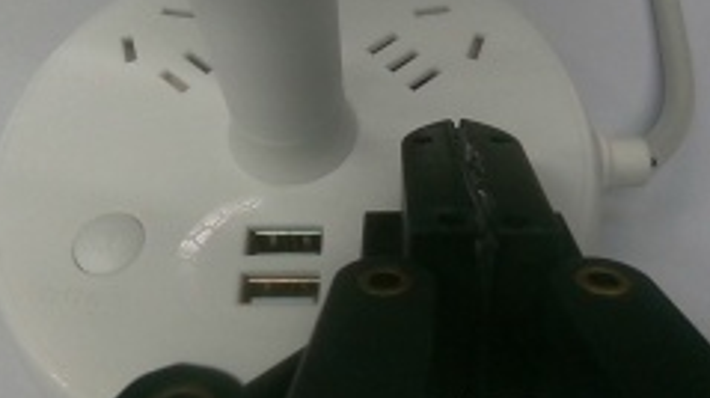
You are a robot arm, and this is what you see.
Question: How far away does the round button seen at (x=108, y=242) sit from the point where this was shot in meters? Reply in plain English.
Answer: It's about 0.113 metres away.

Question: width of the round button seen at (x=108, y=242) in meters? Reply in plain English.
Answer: About 0.013 metres, judging by the image.

